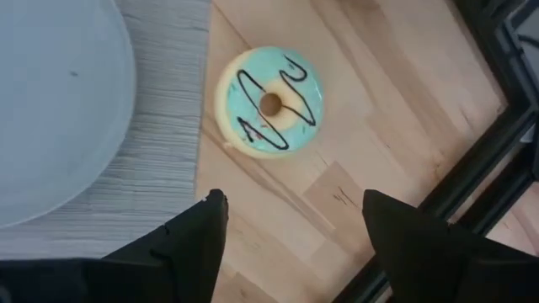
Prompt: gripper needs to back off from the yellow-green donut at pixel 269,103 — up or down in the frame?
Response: down

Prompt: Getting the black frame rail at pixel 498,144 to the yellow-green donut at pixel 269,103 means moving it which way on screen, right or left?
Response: left

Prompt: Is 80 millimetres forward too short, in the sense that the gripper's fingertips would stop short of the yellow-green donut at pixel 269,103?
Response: yes

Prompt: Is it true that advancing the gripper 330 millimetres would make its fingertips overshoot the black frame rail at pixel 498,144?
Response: yes

